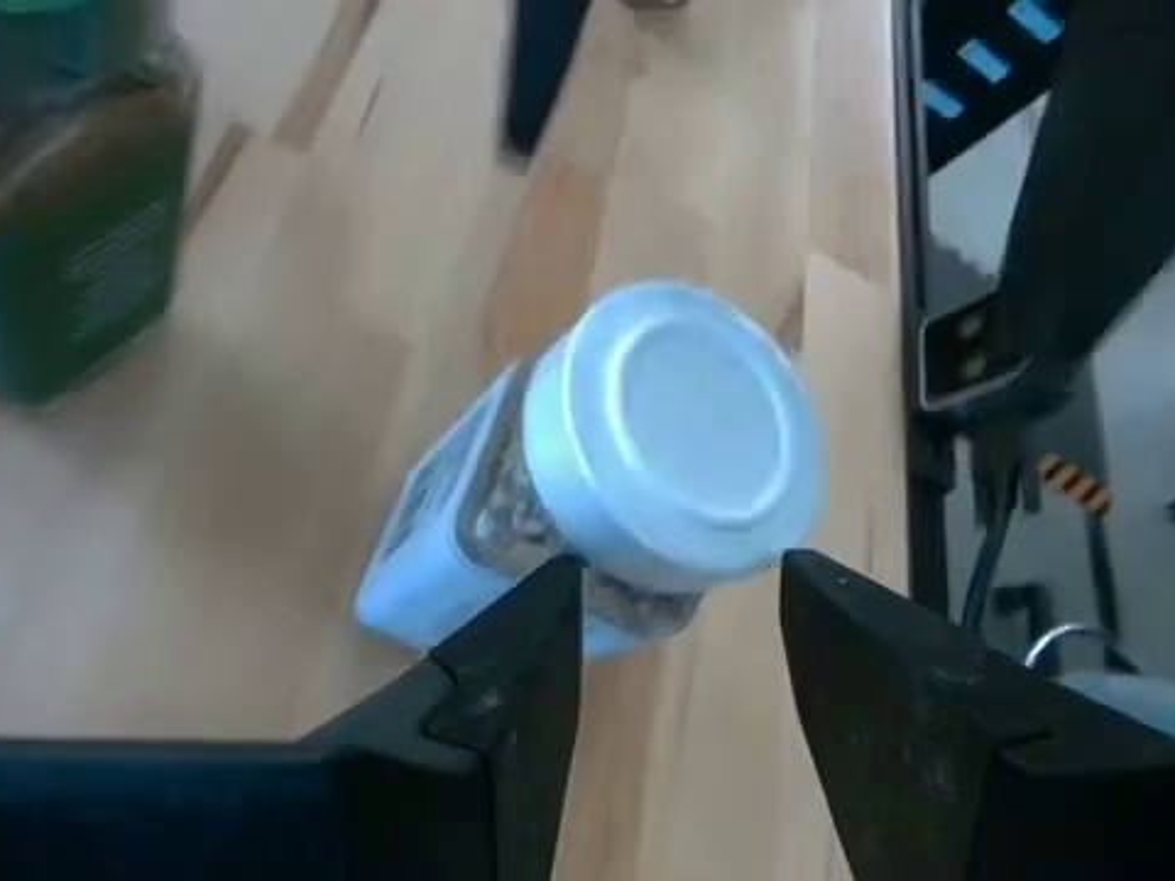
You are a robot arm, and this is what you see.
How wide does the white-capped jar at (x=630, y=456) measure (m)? 0.049
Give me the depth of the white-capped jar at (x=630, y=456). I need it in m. 0.099
